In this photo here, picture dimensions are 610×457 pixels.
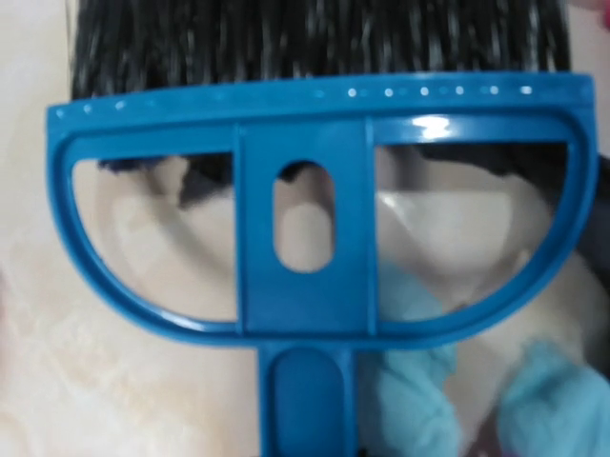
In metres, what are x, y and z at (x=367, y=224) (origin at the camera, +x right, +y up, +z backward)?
(0.012, 0.001, -0.084)

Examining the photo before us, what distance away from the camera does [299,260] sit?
11.3cm

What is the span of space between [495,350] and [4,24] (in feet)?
0.54

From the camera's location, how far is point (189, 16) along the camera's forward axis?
0.297 feet

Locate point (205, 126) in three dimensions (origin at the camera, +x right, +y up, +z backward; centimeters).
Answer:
(-1.8, 1.9, -8.9)

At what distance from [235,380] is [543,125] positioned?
86mm

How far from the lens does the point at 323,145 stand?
0.09 meters

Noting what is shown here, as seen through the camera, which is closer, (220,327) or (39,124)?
(220,327)

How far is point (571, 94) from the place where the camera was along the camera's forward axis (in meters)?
0.07

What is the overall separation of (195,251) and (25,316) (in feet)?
0.17

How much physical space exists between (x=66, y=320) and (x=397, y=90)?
0.10 m

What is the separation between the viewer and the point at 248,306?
8.7cm

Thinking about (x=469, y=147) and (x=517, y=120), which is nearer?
(x=517, y=120)

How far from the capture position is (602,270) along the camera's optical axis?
9.1 cm

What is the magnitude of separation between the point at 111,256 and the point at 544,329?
0.351 feet

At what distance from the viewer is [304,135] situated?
86 mm

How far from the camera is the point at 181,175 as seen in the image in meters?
0.12

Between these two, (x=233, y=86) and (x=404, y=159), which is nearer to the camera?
(x=233, y=86)

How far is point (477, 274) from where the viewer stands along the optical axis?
0.356 feet

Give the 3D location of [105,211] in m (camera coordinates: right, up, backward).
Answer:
(-0.050, 0.004, -0.119)

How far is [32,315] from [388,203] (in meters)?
0.10
